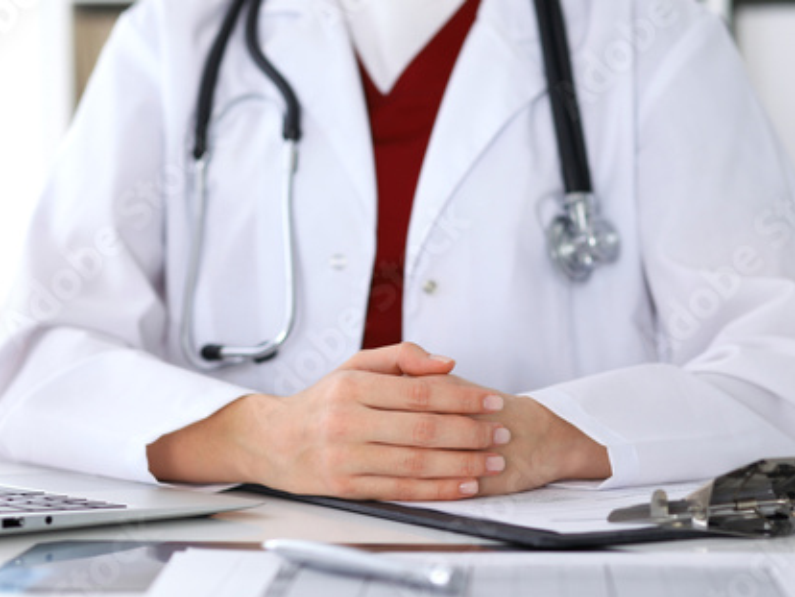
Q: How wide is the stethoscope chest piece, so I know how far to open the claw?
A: About 1.9 inches.
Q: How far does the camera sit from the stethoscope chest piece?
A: About 40.5 inches.
